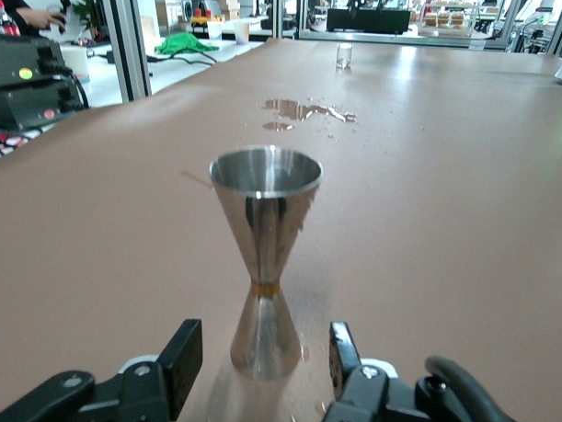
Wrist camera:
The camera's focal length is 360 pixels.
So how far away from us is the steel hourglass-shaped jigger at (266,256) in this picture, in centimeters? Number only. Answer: 15.4
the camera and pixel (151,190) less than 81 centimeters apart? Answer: Yes.
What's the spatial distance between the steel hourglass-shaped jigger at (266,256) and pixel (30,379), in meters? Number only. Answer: 0.153
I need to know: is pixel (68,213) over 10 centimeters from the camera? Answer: Yes.
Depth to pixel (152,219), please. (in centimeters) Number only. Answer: 33.2
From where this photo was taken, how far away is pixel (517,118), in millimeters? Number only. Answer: 649
